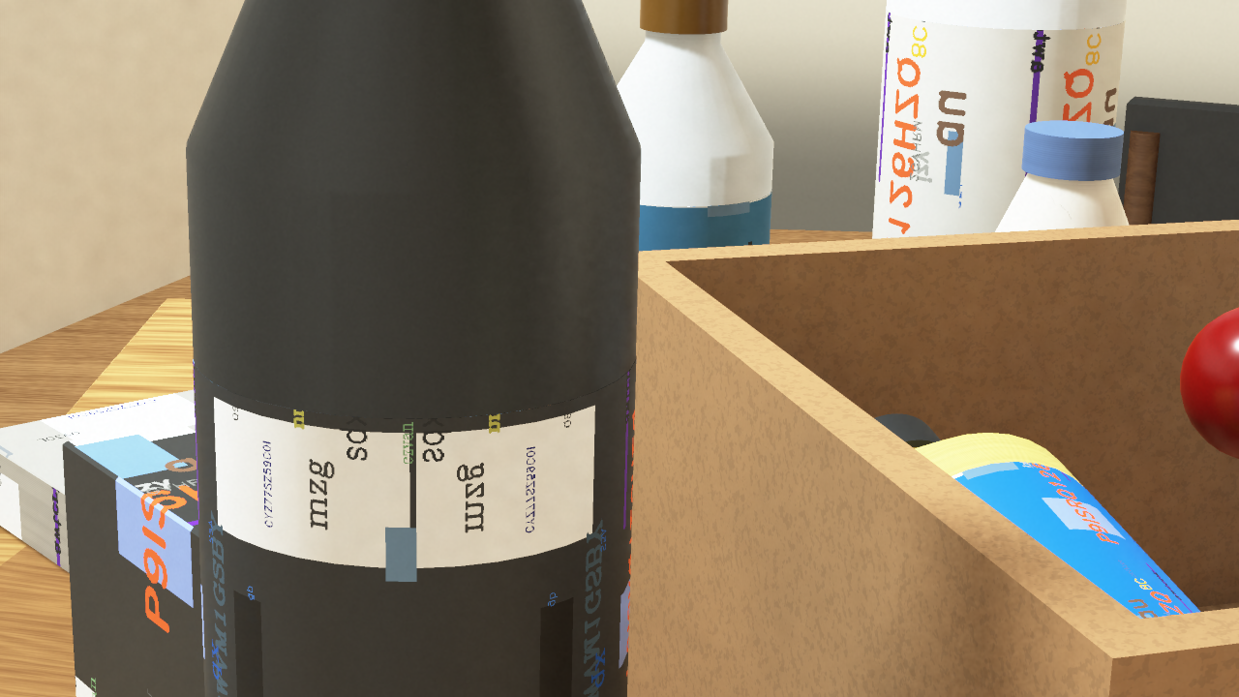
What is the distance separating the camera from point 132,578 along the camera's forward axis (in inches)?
17.86

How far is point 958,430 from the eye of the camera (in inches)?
23.14

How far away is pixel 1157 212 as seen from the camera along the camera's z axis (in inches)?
78.87

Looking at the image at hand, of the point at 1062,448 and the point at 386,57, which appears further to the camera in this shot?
the point at 1062,448

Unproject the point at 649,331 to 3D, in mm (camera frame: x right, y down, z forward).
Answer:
(7, -4, 524)

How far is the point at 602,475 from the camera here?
34.7cm

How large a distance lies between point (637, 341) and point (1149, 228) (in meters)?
0.163

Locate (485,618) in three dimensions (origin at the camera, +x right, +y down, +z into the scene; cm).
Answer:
(-2.2, 4.4, 33.7)

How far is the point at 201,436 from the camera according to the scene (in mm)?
348

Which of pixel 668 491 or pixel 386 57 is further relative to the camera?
pixel 668 491

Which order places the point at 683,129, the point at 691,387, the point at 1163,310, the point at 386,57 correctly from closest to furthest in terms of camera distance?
the point at 386,57, the point at 691,387, the point at 1163,310, the point at 683,129

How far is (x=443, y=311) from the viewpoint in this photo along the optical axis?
1.052 feet

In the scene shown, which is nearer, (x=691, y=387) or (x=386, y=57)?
(x=386, y=57)

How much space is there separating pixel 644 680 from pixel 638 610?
1.8cm

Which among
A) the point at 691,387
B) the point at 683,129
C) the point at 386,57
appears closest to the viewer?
the point at 386,57

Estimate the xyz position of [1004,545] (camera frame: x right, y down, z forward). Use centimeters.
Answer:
(6.6, 3.4, 36.0)

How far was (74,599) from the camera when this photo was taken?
48.4 cm

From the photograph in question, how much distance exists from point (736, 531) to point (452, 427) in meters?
0.158

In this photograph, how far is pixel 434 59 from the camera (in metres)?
0.317

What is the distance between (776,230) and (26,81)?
192.5 cm

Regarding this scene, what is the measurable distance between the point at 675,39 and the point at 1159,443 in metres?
0.213

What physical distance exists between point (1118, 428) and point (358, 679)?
1.071ft

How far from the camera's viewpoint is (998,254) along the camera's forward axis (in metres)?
0.576
